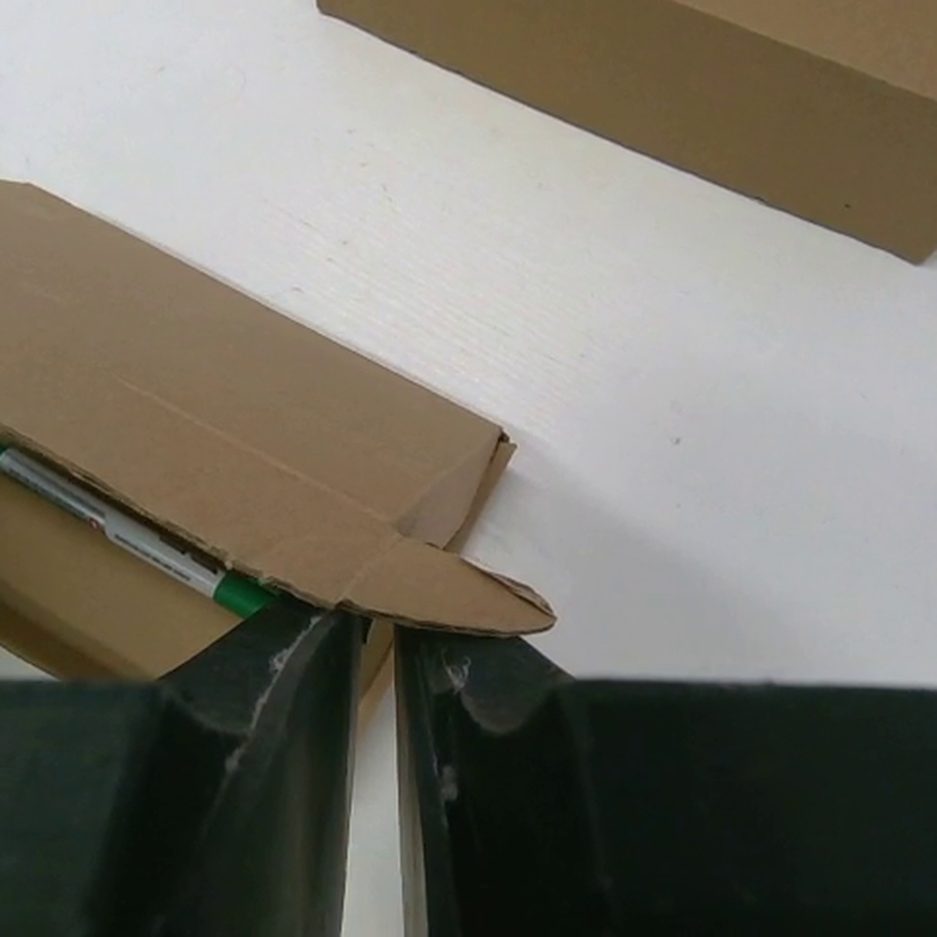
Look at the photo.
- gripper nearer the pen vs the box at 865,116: the pen
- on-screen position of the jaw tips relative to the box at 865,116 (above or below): below
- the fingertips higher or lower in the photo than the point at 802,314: lower
